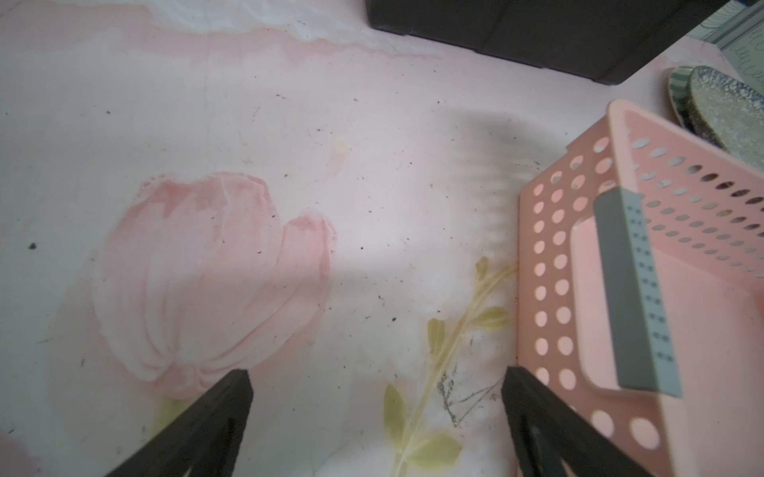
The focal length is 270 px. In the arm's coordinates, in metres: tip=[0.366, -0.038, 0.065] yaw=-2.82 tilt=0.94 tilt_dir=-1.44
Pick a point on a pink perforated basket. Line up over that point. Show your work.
Pink perforated basket: at (550, 269)
Where the gripper would land: (352, 379)
Error right in the image ≈ 0.113 m
Error up in the image ≈ 0.055 m
Image right, in the arm's axes = (cos(yaw), sin(yaw)) = (cos(-2.82), sin(-2.82)) = (-0.949, -0.316)
Image up, in the arm's axes = (-sin(yaw), cos(yaw)) = (0.316, -0.949)
Move = error right * image right + error up * image up = 0.113 * (-0.949, -0.316) + 0.055 * (0.316, -0.949) = (-0.090, -0.088) m
Goal = tip + move = (0.366, -0.038) + (-0.090, -0.088) = (0.276, -0.126) m
Distance to move = sqrt((-0.090)^2 + (-0.088)^2) = 0.126 m
Lined up before moving (within 0.02 m)? 0.126 >= 0.02, so no
